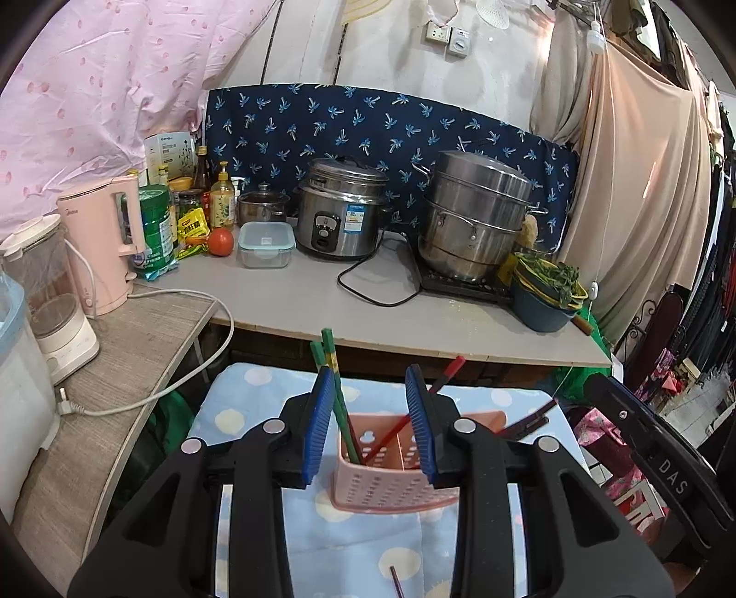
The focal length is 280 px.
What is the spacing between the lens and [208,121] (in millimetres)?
780

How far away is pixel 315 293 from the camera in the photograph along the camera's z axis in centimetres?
63.4

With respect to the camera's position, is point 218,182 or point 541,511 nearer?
point 541,511

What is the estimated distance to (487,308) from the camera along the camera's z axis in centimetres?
72.8

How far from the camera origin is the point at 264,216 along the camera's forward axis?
32.97 inches

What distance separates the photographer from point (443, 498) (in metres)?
0.283

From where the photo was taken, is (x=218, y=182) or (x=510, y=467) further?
(x=218, y=182)

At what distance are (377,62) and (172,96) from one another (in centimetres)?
72.8

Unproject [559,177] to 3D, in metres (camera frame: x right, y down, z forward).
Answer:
(0.734, -0.464, 0.835)

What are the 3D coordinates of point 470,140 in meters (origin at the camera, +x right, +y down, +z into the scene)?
(0.356, -0.556, 0.839)

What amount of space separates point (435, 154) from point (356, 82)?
410 millimetres

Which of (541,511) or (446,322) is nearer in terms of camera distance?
(541,511)

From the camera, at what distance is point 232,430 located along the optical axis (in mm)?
349

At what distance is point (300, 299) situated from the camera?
0.598 meters

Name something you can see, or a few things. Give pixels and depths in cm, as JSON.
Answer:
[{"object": "steel steamer pot", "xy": [474, 215], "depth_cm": 62.4}, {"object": "tomato", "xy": [220, 241], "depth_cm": 67.0}, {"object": "pink perforated utensil holder", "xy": [391, 488], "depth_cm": 23.9}, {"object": "red chopstick", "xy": [445, 379], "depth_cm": 24.5}, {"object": "rice cooker", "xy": [341, 215], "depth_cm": 70.1}, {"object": "grey counter", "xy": [322, 298], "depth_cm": 61.8}]

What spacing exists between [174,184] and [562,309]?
1188 mm

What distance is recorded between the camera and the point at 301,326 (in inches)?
20.67

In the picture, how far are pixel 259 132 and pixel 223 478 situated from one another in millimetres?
1064
